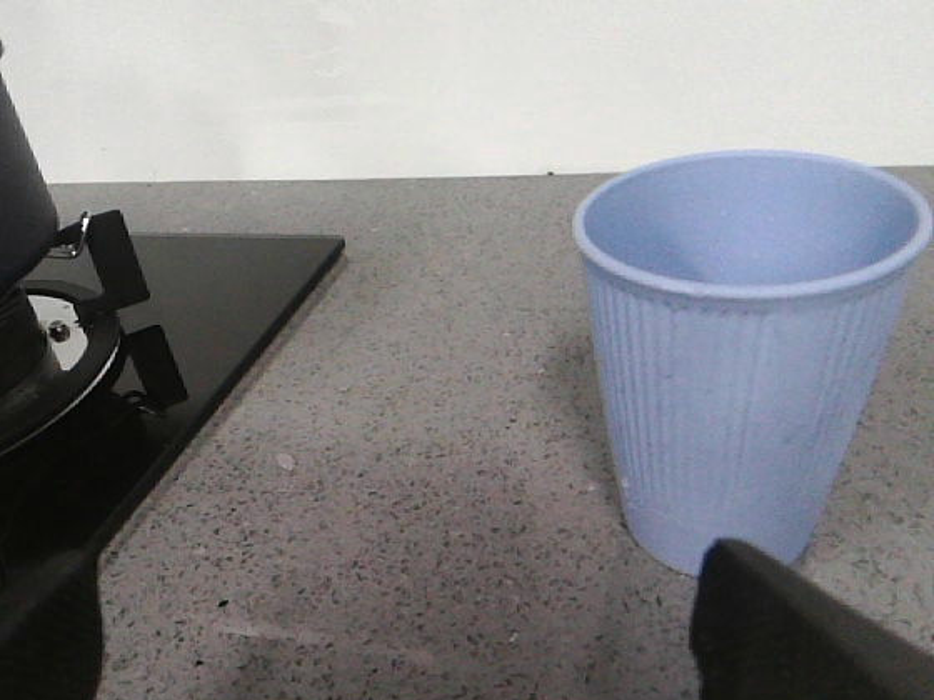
What is the lateral distance, with direction, from the gripper tips to the pale blue ribbed cup seen at (746, 270)? Report lengths in centimetres. Roughly is fine. Say it as you would aloud.
right ten centimetres

fingertips to the pale blue ribbed cup seen at (746, 270), forward component along the gripper's axis only? Report lengths in centimetres. Roughly is fine. Say it as you would aloud.
thirteen centimetres

Where is the pale blue ribbed cup seen at (746, 270) vertically relative to where my hand is pointing, in the wrist camera image? Report lengths in centimetres. Roughly is fine. Say it as you would aloud.
up two centimetres

